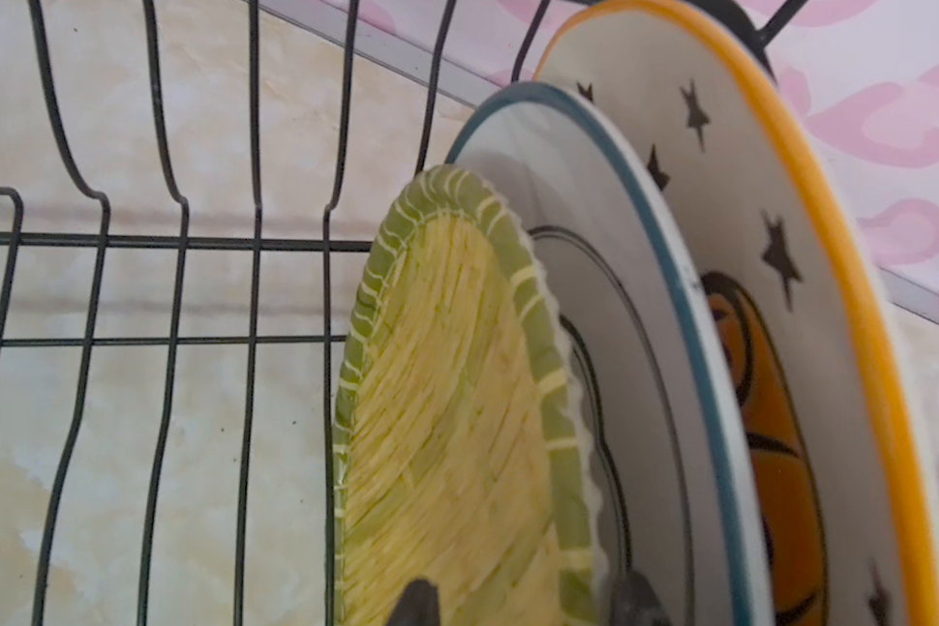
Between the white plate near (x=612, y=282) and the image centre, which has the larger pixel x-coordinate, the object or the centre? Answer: the object
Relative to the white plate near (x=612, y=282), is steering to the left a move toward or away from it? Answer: away from
